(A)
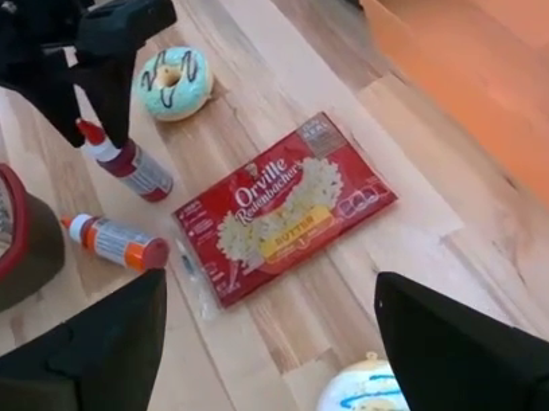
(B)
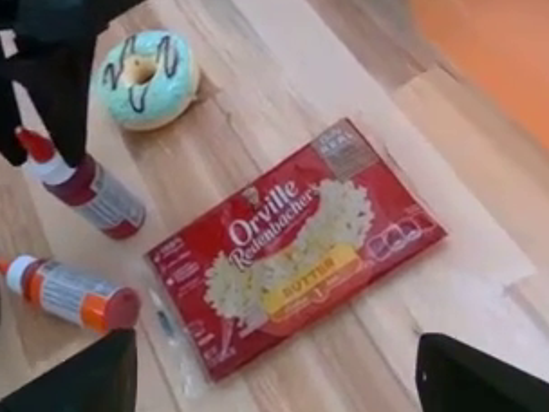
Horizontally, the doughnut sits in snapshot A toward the left.
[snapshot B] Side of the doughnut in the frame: left.
